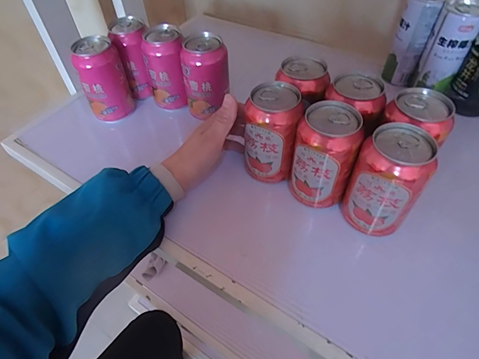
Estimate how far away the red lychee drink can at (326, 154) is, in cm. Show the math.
Edge pixels: (342, 102), (303, 204)
True span ≈ 11.7 cm
Span in pixels = √((342 − 303)² + (204 − 102)²) = 109 px
Focal length ≈ 330 px
Distance from the camera = focal length × true span ÷ span in pixels = 330 × 11.7 ÷ 109 = 35.4 cm
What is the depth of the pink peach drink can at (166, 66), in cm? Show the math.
Edge pixels: (161, 23), (167, 110)
True span ≈ 12.7 cm
Span in pixels = √((167 − 161)² + (110 − 23)²) = 87 px
Distance from the camera = focal length × true span ÷ span in pixels = 330 × 12.7 ÷ 87 = 48.2 cm
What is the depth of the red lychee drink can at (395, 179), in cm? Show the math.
Edge pixels: (419, 127), (354, 228)
True span ≈ 11.9 cm
Span in pixels = √((419 − 354)² + (228 − 127)²) = 120 px
Distance from the camera = focal length × true span ÷ span in pixels = 330 × 11.9 ÷ 120 = 32.7 cm
